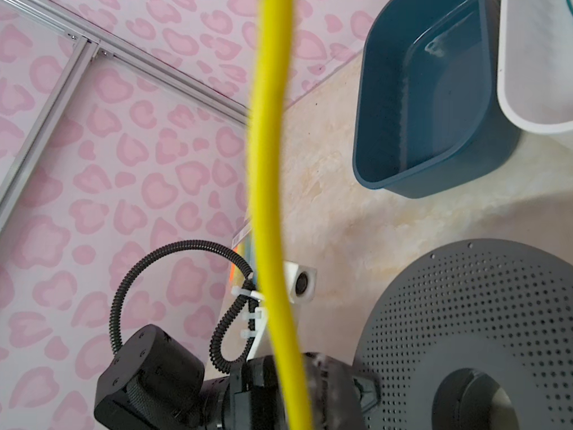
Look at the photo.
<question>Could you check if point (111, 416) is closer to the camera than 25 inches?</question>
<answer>yes</answer>
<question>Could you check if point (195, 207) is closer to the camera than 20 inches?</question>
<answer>no</answer>
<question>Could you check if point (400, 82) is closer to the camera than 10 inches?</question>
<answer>no</answer>
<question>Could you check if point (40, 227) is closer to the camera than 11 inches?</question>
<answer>no</answer>
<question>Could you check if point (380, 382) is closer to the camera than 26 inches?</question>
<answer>yes</answer>
